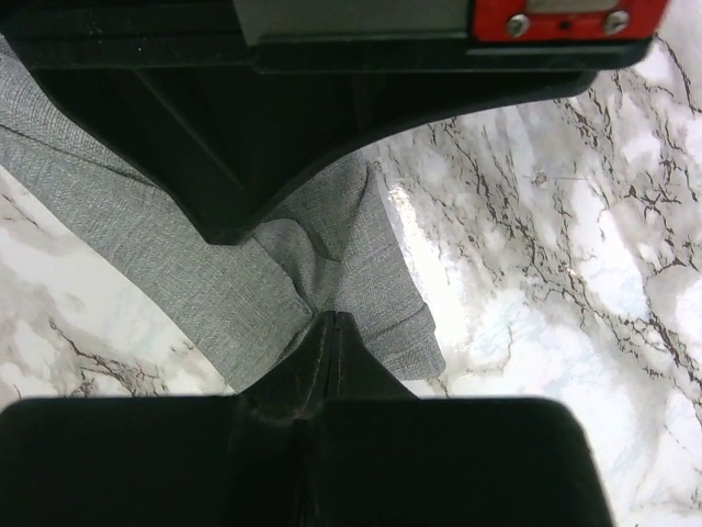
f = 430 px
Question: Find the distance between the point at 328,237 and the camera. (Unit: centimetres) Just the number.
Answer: 14.9

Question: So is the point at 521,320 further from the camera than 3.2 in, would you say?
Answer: yes

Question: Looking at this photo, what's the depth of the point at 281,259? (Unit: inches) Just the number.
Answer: 5.8

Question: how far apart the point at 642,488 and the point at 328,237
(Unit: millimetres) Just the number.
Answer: 219

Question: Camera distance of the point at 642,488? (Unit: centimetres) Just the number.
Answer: 22.5

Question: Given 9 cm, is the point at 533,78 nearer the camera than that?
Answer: yes

